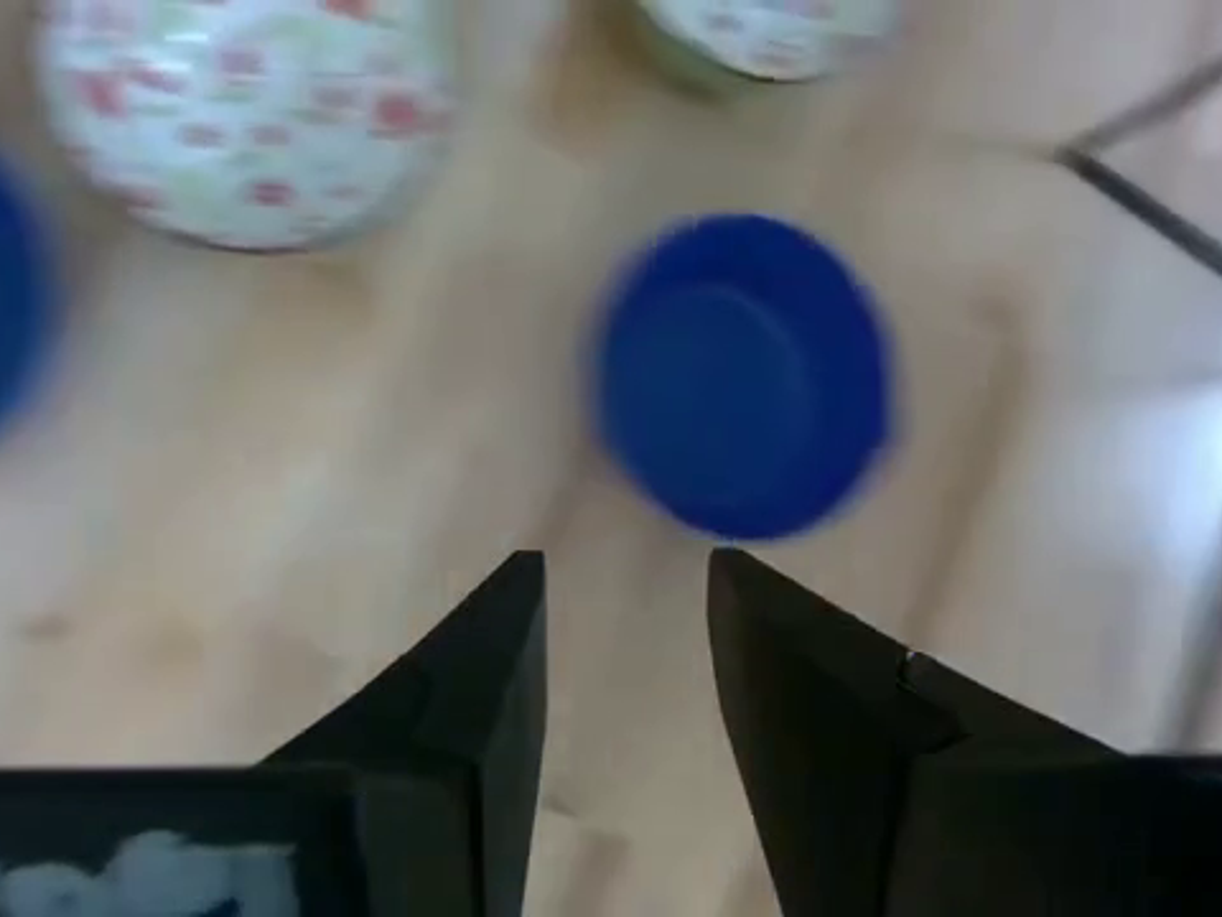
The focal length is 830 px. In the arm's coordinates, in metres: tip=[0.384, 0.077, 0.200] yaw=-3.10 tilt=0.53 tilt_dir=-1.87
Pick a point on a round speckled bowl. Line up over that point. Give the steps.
Round speckled bowl: at (250, 113)
Where the gripper would land: (487, 586)
Offset right in the image ≈ -0.086 m
Offset up in the image ≈ 0.153 m
Image right, in the arm's axes = (cos(yaw), sin(yaw)) = (cos(-3.10), sin(-3.10)) = (-0.999, -0.042)
Image up, in the arm's axes = (-sin(yaw), cos(yaw)) = (0.042, -0.999)
Move = offset right · image right + offset up · image up = -0.086 · (-0.999, -0.042) + 0.153 · (0.042, -0.999) = (0.092, -0.149) m
Goal = tip + move = (0.384, 0.077) + (0.092, -0.149) = (0.476, -0.072) m
Distance to move = √(0.092² + (-0.149)²) = 0.175 m
Lined up before the move (within 0.02 m)? 0.175 ≥ 0.02, so no
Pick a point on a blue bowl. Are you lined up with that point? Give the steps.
Blue bowl: at (742, 345)
Where the gripper would land: (487, 586)
Offset right in the image ≈ 0.104 m
Offset up in the image ≈ 0.100 m
Image right, in the arm's axes = (cos(yaw), sin(yaw)) = (cos(-3.10), sin(-3.10)) = (-0.999, -0.042)
Image up, in the arm's axes = (-sin(yaw), cos(yaw)) = (0.042, -0.999)
Move = offset right · image right + offset up · image up = 0.104 · (-0.999, -0.042) + 0.100 · (0.042, -0.999) = (-0.100, -0.104) m
Goal = tip + move = (0.384, 0.077) + (-0.100, -0.104) = (0.284, -0.027) m
Distance to move = √((-0.100)² + (-0.104)²) = 0.144 m
Lined up (within 0.02 m)? 0.144 ≥ 0.02, so no
